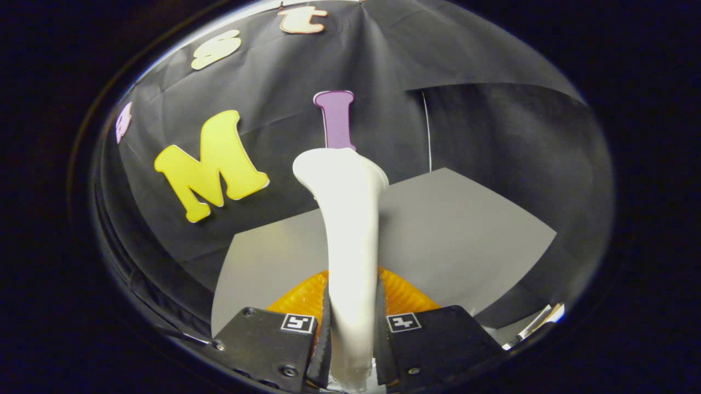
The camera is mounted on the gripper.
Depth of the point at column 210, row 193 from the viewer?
Roughly 0.419 m.
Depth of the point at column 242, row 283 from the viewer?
Roughly 0.219 m.
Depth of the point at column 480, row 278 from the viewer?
Roughly 0.159 m.
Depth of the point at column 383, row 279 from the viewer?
Roughly 0.120 m.
